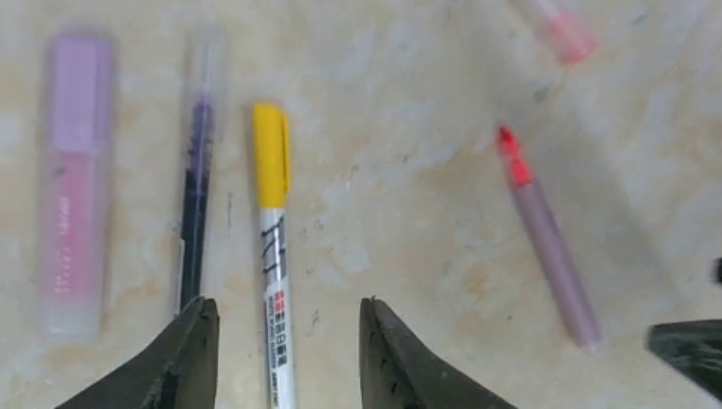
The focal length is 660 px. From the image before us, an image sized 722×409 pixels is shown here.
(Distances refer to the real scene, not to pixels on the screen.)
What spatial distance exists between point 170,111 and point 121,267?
6.5 cm

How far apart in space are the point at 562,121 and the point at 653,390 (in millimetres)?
129

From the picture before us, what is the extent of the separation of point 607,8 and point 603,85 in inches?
1.34

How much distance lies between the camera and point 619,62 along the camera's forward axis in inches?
12.05

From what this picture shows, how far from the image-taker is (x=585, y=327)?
0.29 m

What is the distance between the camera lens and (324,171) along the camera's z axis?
27.3cm

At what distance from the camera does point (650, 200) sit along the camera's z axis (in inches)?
12.16

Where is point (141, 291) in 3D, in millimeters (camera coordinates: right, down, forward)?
(-88, 35, 253)

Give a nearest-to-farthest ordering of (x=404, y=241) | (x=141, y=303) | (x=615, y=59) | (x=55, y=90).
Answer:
1. (x=55, y=90)
2. (x=141, y=303)
3. (x=404, y=241)
4. (x=615, y=59)

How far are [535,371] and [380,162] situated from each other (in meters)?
0.12

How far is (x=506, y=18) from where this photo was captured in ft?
0.96

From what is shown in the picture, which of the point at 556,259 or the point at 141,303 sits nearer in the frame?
the point at 141,303

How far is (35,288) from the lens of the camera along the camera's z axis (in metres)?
0.24

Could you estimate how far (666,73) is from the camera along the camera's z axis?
12.27 inches

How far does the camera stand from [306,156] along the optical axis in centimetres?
27.1

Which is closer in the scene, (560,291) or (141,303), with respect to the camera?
(141,303)

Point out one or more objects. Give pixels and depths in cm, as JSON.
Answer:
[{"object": "white pen", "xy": [279, 323], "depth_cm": 25.8}, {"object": "pink cap", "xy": [556, 23], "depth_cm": 29.9}, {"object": "black pen", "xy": [196, 209], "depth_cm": 25.2}, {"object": "blurred lilac tube", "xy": [73, 171], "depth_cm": 23.5}, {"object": "yellow cap", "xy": [270, 153], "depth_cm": 25.7}, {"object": "pinkish-red pen", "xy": [550, 247], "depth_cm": 29.0}]

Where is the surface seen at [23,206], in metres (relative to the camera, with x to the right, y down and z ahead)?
(-0.132, 0.001, 0.243)
